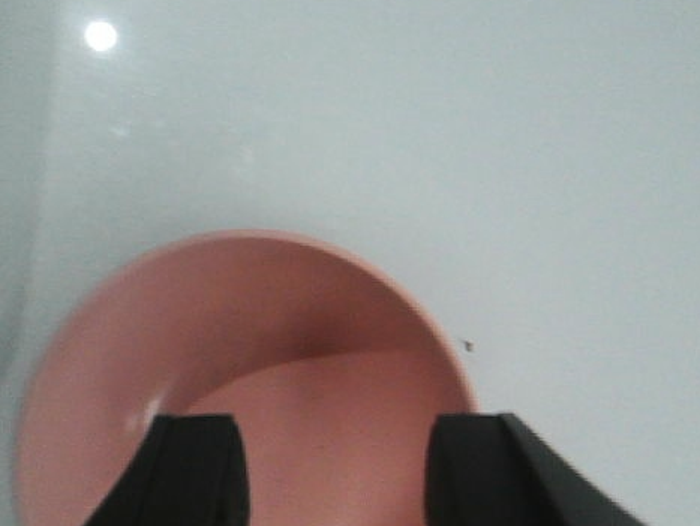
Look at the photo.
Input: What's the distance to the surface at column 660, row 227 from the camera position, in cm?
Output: 29.0cm
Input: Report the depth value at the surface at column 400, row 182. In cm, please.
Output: 28.5cm
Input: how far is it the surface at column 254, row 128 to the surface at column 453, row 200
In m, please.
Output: 0.082m
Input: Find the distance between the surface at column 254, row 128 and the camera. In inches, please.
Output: 11.2in
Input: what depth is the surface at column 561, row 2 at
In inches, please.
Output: 12.1in
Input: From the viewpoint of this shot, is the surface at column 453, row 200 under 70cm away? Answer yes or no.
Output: yes
